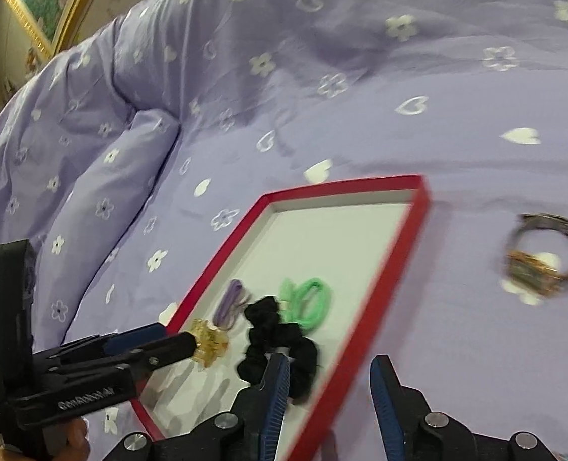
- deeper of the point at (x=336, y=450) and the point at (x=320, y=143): The point at (x=320, y=143)
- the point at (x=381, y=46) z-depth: 37.0cm
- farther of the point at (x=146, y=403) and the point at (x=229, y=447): The point at (x=146, y=403)
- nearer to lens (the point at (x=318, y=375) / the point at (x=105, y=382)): The point at (x=105, y=382)
